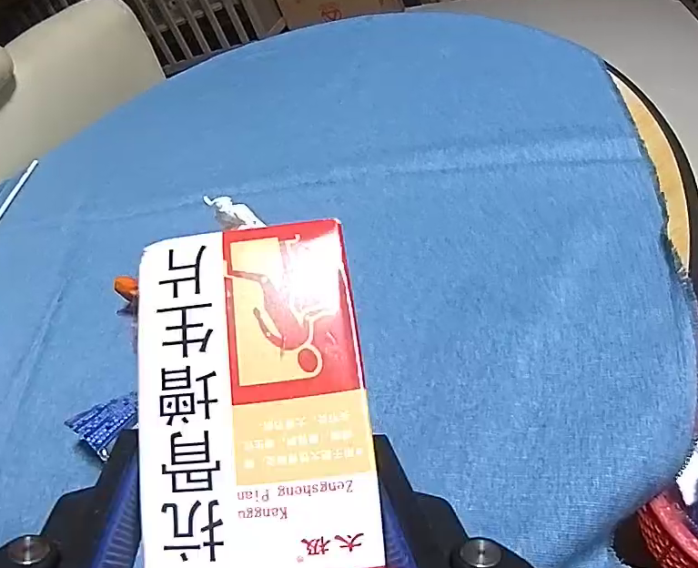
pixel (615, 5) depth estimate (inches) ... 77.7
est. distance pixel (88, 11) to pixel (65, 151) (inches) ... 14.9
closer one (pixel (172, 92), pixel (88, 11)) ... pixel (172, 92)
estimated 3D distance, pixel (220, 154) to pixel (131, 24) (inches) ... 26.0
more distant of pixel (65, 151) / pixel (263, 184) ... pixel (65, 151)
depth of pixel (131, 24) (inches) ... 39.0
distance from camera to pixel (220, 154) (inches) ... 22.0
